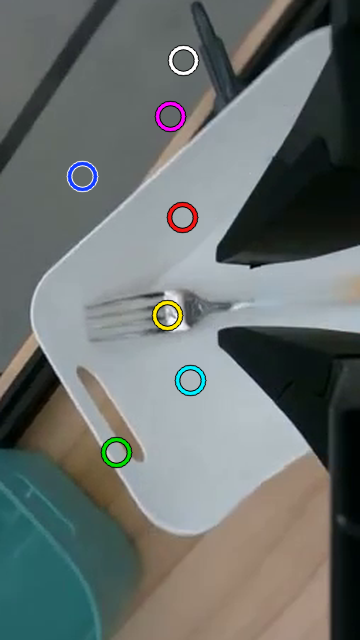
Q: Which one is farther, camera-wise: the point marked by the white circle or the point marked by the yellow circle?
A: The point marked by the white circle.
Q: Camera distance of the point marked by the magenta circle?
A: Roughly 123.8 cm.
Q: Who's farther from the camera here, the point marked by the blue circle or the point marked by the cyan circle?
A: The point marked by the blue circle.
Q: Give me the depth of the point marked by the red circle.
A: Roughly 25.6 cm.
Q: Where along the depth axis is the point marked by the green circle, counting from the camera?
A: Roughly 20.2 cm.
